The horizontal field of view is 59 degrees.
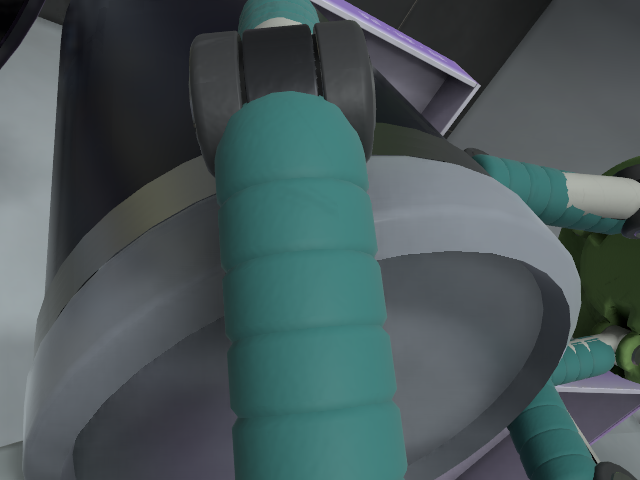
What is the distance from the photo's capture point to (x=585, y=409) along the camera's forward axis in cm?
41.1

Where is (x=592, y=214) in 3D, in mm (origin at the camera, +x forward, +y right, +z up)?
(135, 66, 6)

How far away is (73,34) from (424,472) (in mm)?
141

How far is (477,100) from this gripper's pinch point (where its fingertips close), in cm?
159.9

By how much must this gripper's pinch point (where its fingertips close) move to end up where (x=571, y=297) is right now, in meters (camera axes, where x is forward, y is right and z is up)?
(-0.040, 0.045, -0.003)

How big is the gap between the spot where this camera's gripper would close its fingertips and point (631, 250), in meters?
0.130

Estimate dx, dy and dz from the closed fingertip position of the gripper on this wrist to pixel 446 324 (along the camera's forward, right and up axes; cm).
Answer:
(-3.9, 2.5, -0.7)

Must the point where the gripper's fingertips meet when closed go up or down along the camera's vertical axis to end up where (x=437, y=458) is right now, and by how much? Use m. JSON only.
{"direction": "down", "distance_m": 0.044}

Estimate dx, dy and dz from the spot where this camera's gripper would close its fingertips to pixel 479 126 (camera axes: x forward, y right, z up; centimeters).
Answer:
(145.5, 45.5, 32.8)

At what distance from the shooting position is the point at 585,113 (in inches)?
52.66

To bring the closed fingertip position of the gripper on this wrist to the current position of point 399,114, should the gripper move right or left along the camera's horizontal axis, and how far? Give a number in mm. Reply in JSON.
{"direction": "right", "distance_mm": 17}

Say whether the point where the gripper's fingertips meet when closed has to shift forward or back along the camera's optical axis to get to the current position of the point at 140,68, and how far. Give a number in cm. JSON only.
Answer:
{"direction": "back", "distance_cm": 2.5}

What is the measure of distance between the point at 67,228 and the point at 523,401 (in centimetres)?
9.6

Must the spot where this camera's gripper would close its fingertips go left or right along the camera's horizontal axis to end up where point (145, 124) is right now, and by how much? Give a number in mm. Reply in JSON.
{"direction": "left", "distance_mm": 26}

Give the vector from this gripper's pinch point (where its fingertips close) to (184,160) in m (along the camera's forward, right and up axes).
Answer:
(-0.051, -0.016, 0.018)

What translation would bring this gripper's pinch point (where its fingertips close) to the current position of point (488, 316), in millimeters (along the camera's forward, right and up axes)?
(-36, 32, -6)

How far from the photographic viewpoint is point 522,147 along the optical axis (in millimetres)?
1461

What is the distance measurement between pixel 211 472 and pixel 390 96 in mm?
76

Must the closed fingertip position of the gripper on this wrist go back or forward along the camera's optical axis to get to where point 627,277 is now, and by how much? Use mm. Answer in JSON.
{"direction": "forward", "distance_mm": 65}

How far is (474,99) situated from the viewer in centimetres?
161.0
